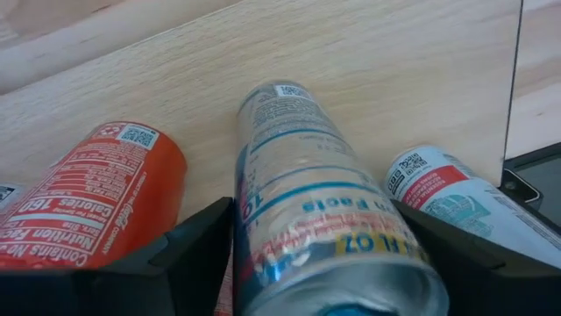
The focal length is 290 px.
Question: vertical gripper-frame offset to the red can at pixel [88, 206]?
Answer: Approximately 0.5 cm up.

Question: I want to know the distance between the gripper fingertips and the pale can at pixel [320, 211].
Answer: The gap is 4.4 cm.

